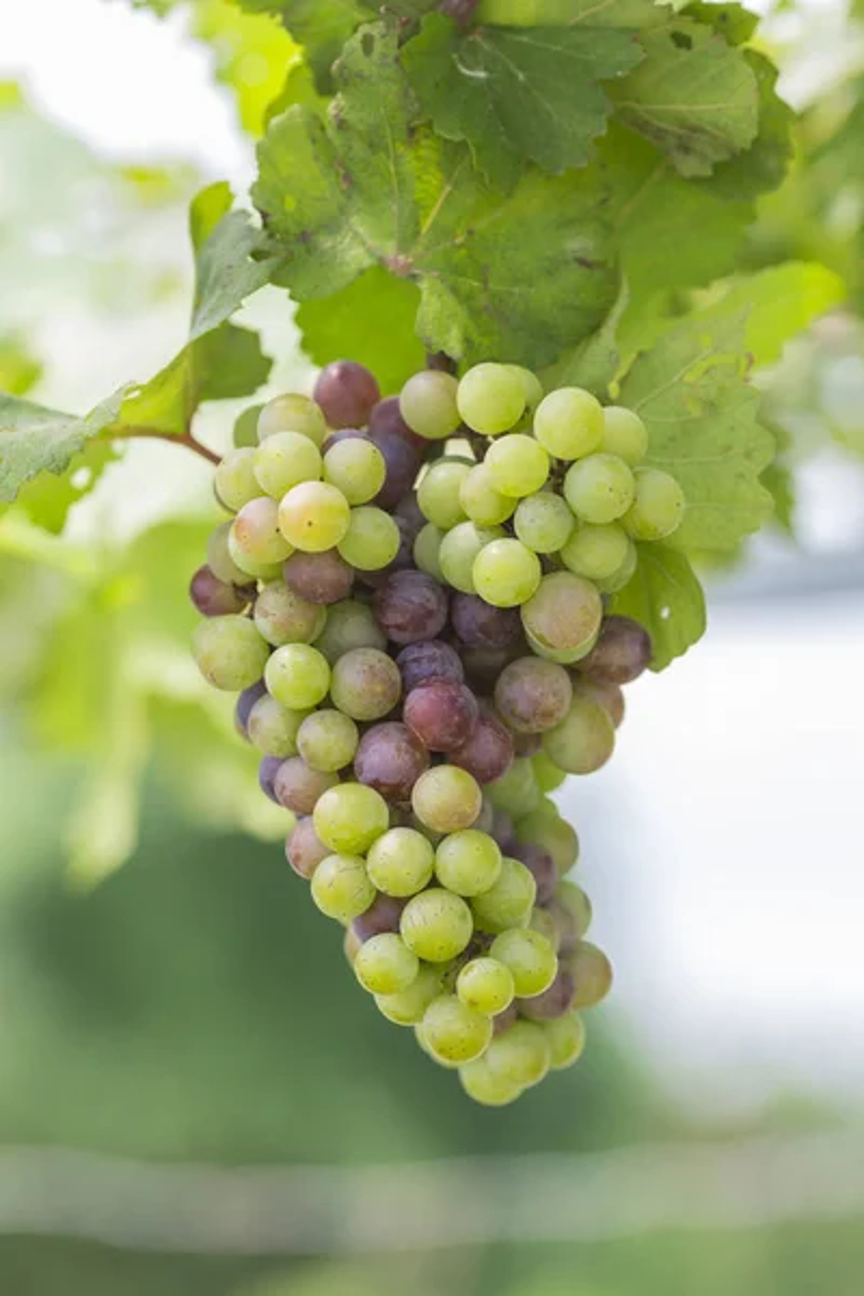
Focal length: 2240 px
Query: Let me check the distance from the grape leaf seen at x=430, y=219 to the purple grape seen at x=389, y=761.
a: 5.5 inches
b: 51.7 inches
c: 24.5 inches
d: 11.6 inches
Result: a
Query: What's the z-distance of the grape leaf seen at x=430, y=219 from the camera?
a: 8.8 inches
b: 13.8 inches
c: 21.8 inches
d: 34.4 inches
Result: c
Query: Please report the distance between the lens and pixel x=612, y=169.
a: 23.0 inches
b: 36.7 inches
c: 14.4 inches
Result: a
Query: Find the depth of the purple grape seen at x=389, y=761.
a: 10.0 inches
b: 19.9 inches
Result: b
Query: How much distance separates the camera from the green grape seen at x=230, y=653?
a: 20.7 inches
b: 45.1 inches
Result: a
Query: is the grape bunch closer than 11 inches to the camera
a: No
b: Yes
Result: a
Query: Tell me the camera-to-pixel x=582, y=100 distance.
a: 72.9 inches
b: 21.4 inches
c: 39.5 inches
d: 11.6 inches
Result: b
